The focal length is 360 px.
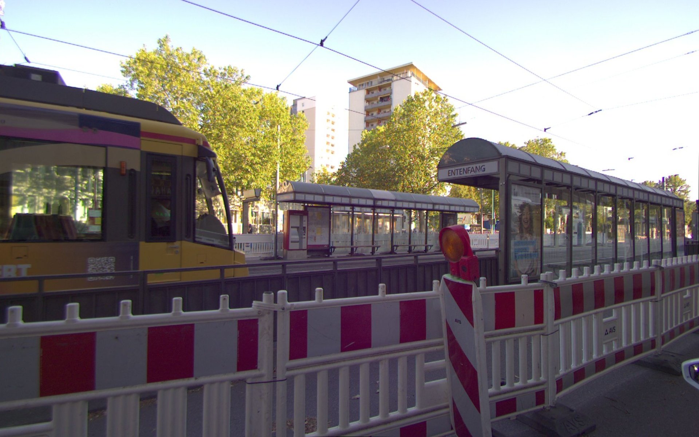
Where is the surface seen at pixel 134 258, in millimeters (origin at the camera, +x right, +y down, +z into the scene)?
(-3126, 510, 5157)

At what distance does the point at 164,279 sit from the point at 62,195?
1.68 meters

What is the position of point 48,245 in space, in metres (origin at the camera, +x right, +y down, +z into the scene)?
(-3.88, 0.30, 4.58)

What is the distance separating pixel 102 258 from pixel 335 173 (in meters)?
51.9

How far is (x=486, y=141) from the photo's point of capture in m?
6.91

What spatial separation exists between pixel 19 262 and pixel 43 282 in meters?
0.35

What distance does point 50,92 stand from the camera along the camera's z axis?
188 inches

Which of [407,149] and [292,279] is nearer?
[292,279]

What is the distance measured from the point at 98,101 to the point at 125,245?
1997 mm

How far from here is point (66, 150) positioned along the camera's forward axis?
15.4ft

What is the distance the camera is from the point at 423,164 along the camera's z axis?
47517 mm

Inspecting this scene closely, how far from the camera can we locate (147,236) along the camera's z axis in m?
5.28

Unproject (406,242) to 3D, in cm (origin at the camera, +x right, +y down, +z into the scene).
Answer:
(287, 107, 1881)

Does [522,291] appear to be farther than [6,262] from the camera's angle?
Yes

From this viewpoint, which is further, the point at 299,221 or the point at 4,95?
the point at 299,221

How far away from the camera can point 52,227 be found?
461 centimetres

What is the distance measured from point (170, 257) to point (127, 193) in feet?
3.50

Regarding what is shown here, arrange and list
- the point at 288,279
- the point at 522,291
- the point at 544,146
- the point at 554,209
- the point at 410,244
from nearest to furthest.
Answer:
the point at 522,291 → the point at 554,209 → the point at 288,279 → the point at 410,244 → the point at 544,146

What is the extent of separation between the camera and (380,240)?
1871 cm

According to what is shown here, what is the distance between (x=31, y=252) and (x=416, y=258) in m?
13.9

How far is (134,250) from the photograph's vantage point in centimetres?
517

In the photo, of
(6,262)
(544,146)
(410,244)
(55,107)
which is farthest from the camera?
(544,146)

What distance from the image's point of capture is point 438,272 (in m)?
5.72
